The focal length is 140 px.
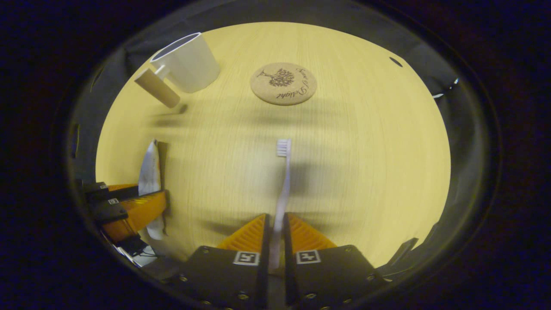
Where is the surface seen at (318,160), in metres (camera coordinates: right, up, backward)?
(0.046, -0.002, -0.145)

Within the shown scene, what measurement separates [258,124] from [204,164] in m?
0.081

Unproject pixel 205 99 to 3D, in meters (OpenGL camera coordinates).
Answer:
(-0.100, 0.096, -0.161)

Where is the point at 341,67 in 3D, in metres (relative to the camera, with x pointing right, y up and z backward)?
(0.114, 0.180, -0.168)

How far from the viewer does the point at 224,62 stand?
175mm

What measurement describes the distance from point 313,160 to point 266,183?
0.056 m

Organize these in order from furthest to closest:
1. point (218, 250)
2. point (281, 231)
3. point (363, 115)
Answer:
point (363, 115) > point (281, 231) > point (218, 250)

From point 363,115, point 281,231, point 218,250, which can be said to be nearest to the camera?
point 218,250

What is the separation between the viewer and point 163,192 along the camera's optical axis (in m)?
0.132

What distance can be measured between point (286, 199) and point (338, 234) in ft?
0.275

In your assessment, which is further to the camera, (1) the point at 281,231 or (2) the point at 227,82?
(2) the point at 227,82

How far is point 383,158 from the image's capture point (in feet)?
0.467

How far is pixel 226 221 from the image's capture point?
13.6cm

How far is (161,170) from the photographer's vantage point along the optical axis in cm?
14.6

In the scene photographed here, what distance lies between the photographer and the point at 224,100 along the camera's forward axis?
15.9 cm

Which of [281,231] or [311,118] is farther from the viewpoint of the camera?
[311,118]

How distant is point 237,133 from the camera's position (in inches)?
5.96

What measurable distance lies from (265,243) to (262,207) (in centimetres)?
5.5

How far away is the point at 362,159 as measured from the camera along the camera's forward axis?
14.4 centimetres

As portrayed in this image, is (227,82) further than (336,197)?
Yes

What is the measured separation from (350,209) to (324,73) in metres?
0.218

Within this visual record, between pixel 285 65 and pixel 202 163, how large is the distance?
0.196m

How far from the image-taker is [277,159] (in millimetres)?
146
